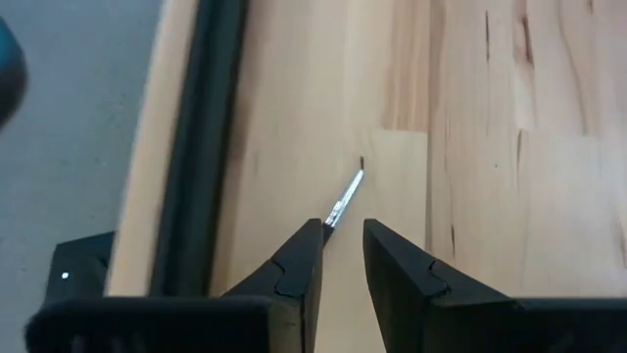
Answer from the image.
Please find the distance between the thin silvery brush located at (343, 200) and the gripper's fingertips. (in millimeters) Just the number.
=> 36
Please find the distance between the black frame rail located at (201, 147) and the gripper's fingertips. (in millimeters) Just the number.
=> 74
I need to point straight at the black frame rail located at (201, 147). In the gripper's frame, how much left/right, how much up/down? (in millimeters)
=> left 60 and up 21
